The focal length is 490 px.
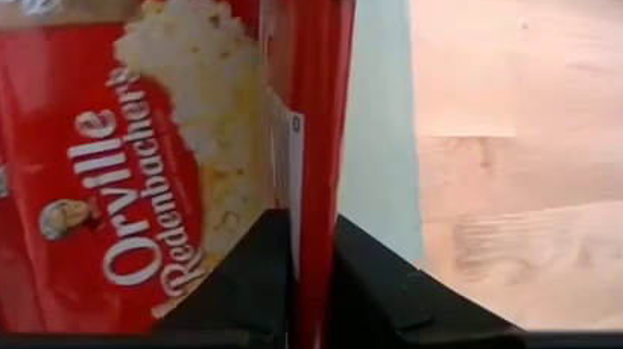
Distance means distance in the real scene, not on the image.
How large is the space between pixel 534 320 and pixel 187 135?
306mm

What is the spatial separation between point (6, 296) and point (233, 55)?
0.275 ft

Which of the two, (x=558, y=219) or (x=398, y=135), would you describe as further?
(x=558, y=219)

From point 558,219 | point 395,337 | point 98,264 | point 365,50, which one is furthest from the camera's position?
point 558,219

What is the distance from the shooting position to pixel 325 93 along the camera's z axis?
0.238 ft

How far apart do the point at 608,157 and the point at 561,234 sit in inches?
3.07

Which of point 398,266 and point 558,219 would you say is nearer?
point 398,266

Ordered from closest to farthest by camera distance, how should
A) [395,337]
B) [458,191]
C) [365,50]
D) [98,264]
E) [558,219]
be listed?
1. [395,337]
2. [98,264]
3. [365,50]
4. [458,191]
5. [558,219]

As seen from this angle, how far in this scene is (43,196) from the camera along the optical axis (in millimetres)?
111

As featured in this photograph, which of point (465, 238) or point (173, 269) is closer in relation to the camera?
point (173, 269)

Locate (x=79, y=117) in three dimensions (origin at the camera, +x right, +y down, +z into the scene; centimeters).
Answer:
(-5.6, -1.4, 11.3)

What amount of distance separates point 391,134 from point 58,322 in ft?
0.567

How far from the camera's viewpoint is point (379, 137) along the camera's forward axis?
0.241 metres

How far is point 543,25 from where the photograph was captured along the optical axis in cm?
31.4

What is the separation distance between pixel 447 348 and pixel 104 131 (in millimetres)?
97

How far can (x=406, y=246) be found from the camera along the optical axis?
0.263m

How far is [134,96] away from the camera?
12.1 cm

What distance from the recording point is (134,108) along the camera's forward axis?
12.1cm

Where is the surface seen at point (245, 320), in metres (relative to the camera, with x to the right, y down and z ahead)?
(-0.008, 0.018, 0.060)

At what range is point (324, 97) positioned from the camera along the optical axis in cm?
7.3

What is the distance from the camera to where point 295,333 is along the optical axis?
0.279ft

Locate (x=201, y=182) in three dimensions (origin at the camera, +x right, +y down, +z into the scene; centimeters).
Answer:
(-3.0, 0.2, 13.3)

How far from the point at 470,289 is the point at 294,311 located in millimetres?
243
